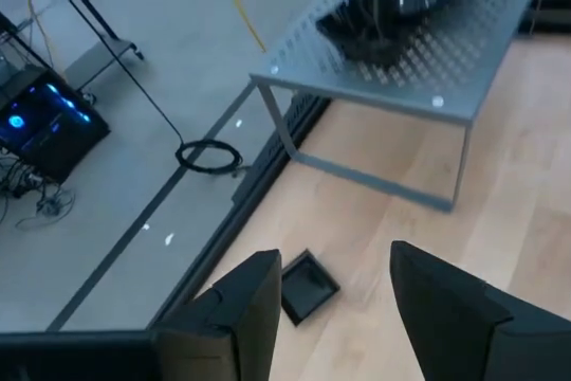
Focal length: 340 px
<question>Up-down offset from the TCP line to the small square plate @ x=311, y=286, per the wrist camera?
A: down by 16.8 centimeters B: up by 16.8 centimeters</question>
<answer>A</answer>
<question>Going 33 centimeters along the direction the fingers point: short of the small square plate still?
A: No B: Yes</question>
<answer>A</answer>
